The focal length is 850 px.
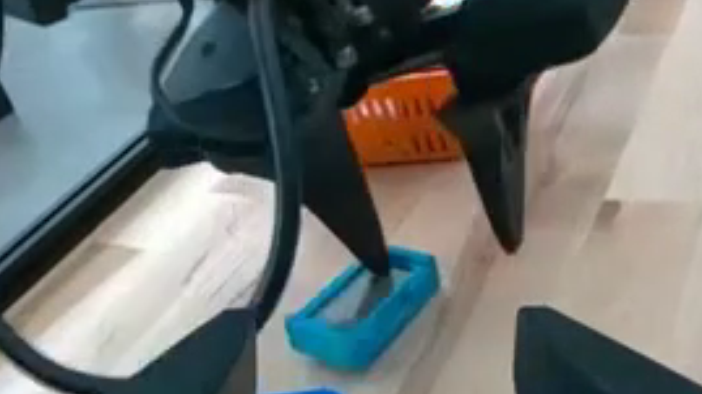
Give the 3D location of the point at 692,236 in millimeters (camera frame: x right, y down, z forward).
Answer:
(139, 16, 350)

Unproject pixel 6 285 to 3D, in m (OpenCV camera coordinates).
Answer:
(-0.183, 0.047, 0.439)

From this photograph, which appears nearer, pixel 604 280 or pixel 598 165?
pixel 604 280

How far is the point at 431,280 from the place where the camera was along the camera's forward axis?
36.0cm

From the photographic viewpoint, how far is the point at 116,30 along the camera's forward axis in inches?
143.18

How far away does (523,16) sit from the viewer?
25.8 cm

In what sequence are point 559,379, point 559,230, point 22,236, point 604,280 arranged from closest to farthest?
point 559,379 < point 604,280 < point 559,230 < point 22,236

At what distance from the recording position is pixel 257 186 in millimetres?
478

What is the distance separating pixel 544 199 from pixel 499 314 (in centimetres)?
7.8

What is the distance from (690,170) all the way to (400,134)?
14.0 centimetres

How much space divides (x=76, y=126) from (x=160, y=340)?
265.7cm

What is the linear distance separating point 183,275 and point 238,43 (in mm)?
188

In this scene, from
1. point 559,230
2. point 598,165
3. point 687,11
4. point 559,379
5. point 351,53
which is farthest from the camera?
point 687,11

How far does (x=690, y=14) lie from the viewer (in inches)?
20.48

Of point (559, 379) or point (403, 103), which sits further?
point (403, 103)

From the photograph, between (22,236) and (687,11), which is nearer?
(22,236)

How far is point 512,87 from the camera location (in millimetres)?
291

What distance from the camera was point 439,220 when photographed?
40.6 centimetres

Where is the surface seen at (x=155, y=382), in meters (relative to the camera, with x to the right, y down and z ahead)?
(-0.019, 0.018, 0.080)

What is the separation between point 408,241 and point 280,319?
7.1 centimetres

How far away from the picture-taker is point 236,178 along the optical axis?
490 mm

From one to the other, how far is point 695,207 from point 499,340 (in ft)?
0.359

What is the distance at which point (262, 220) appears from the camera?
1.465 ft
